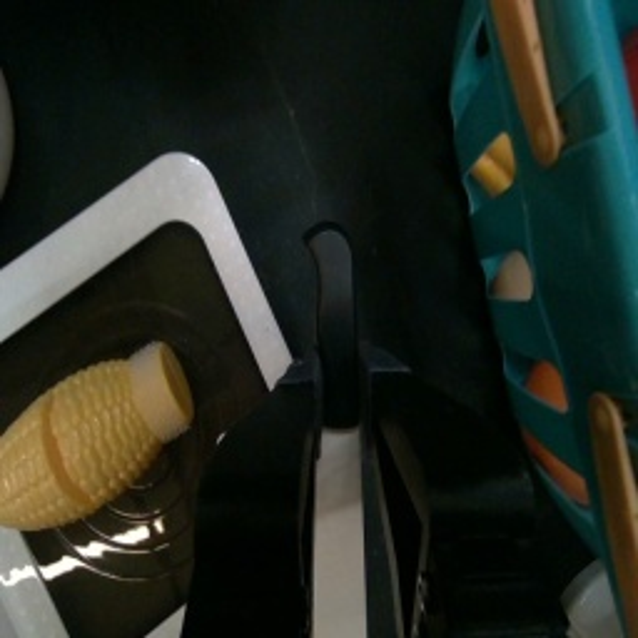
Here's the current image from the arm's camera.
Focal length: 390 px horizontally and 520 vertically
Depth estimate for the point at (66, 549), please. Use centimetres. 15.3
